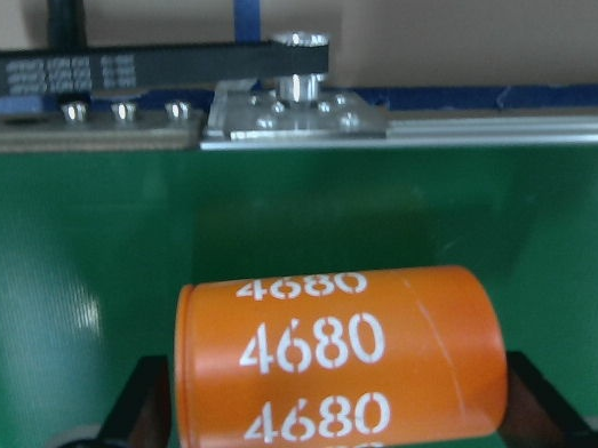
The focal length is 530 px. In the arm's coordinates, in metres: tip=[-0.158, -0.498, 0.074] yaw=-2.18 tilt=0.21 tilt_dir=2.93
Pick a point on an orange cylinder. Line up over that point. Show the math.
Orange cylinder: pixel (369, 357)
Going straight down, the gripper lands at: (326, 365)
Error right in the picture ≈ 0.007 m
Error up in the picture ≈ 0.022 m
Picture right, in the arm's axes = (cos(yaw), sin(yaw)) = (cos(-2.18), sin(-2.18)) = (-0.572, -0.820)
Picture up, in the arm's axes = (-sin(yaw), cos(yaw)) = (0.820, -0.572)
Move = error right · picture right + error up · picture up = 0.007 · (-0.572, -0.820) + 0.022 · (0.820, -0.572) = (0.014, -0.018) m
Goal = tip + move = (-0.158, -0.498) + (0.014, -0.018) = (-0.144, -0.516) m
Distance to move = √(0.014² + (-0.018)²) = 0.023 m
Lined up before moving (within 0.02 m)? 0.023 ≥ 0.02, so no
